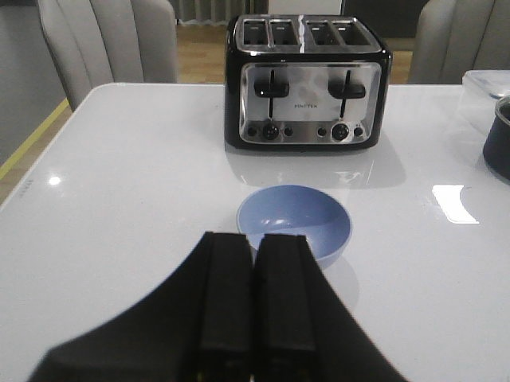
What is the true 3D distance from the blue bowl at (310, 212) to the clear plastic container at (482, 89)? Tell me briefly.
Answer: Straight line: 450 mm.
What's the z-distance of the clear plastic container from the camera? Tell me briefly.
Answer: Approximately 718 mm.
